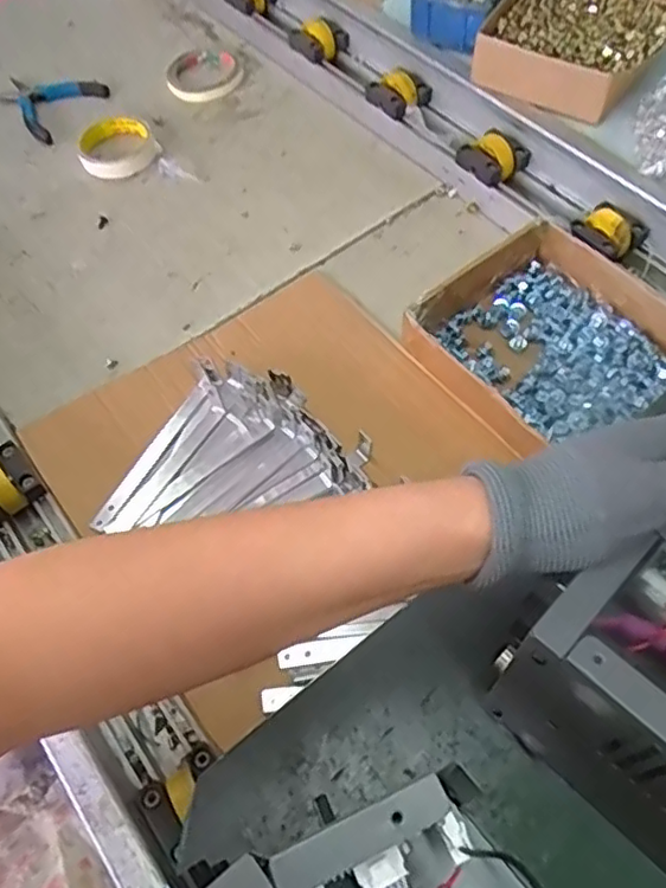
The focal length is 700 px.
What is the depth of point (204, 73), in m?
0.875
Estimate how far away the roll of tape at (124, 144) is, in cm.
80.6
